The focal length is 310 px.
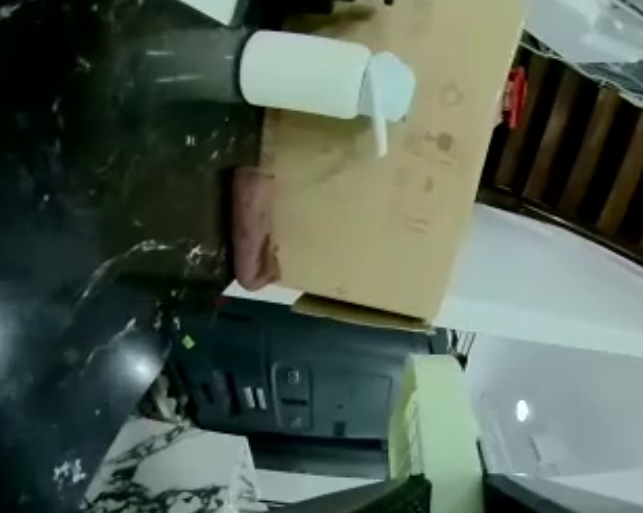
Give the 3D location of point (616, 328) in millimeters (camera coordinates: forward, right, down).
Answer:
(649, 871, 187)

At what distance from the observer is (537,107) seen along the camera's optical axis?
1864mm

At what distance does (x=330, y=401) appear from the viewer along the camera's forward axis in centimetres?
104.6

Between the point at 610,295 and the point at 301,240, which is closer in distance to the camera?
the point at 301,240

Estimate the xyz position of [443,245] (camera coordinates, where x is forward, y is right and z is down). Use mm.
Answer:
(458, 180, -22)

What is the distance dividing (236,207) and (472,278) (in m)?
0.696

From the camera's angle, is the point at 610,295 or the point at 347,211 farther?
the point at 610,295

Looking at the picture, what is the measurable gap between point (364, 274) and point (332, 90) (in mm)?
279

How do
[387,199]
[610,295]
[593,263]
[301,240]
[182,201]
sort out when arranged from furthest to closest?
1. [593,263]
2. [610,295]
3. [301,240]
4. [387,199]
5. [182,201]

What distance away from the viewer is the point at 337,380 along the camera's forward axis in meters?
1.005

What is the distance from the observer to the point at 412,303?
516mm

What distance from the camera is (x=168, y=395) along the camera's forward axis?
104.6cm

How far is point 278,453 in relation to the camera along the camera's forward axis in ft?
4.248

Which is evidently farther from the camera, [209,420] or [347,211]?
[209,420]

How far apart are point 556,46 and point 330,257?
0.991 meters

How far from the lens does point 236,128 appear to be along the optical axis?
1.299 feet

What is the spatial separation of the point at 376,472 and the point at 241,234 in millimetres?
1411

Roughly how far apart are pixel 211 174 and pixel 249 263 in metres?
0.135

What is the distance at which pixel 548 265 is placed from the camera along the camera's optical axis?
1.092m

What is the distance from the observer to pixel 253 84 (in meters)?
0.362

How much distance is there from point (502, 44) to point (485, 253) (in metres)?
0.892

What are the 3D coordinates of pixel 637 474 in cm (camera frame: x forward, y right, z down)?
(84.6, 163.8, 118.2)

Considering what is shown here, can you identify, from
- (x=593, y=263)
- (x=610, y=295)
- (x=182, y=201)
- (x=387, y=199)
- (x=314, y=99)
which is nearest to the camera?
(x=182, y=201)
